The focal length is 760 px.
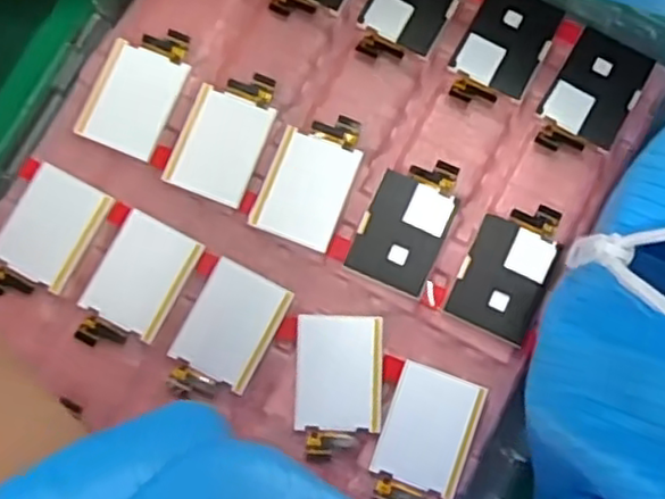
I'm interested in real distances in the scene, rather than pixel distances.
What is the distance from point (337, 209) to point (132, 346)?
103 millimetres

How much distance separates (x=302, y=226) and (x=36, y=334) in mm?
120

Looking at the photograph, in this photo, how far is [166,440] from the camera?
0.636ft

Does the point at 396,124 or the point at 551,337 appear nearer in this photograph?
the point at 551,337

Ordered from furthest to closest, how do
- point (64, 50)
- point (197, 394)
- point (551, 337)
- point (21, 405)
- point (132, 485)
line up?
point (64, 50) > point (197, 394) > point (551, 337) > point (21, 405) > point (132, 485)

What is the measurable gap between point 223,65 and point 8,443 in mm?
193

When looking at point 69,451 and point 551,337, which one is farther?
point 551,337

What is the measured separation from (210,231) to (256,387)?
0.068 meters

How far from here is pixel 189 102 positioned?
0.332 meters

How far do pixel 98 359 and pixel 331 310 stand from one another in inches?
3.91

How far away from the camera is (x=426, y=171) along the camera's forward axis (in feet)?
1.059

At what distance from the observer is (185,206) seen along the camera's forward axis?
1.058 ft

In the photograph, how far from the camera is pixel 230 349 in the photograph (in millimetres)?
355

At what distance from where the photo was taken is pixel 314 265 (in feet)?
1.059

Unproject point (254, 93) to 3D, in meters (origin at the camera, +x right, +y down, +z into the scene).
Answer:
(-0.034, -0.068, 0.329)

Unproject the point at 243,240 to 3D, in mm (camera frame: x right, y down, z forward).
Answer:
(-38, -4, 322)

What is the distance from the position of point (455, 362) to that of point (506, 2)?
158mm

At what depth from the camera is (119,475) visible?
0.588 feet

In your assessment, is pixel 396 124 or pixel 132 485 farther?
pixel 396 124

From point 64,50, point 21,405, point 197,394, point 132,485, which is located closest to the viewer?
point 132,485

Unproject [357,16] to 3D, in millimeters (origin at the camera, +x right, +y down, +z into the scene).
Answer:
(11, -105, 339)

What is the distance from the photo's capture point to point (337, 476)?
0.995 feet

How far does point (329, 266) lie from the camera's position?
0.323 meters
